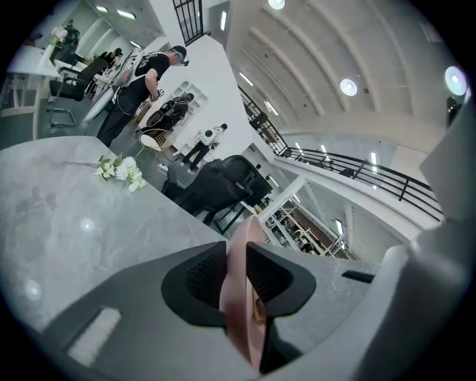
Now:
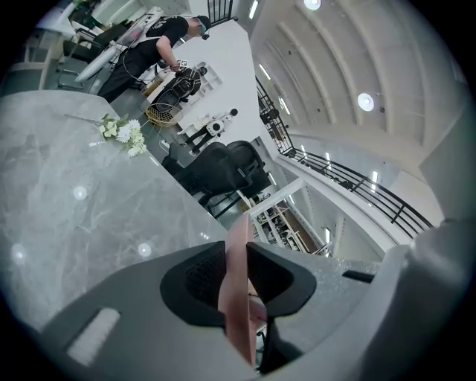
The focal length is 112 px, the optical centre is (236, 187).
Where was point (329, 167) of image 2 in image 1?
[326, 159]
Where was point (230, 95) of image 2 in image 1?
[217, 110]
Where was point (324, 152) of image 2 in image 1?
[319, 145]
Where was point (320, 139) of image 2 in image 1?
[312, 133]
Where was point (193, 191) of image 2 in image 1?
[196, 212]
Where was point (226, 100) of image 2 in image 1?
[215, 115]
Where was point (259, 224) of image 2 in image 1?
[269, 229]
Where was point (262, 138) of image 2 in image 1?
[256, 143]
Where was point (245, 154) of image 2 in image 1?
[240, 167]
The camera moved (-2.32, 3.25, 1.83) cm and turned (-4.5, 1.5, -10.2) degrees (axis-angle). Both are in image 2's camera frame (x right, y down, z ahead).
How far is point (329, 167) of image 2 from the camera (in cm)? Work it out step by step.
Match in image 1: (326, 159)
Lens distortion: too large to triangulate
Depth ≈ 334.4 cm
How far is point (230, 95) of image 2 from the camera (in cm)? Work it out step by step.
Match in image 1: (217, 110)
Lens distortion: too large to triangulate
Depth ≈ 269.9 cm
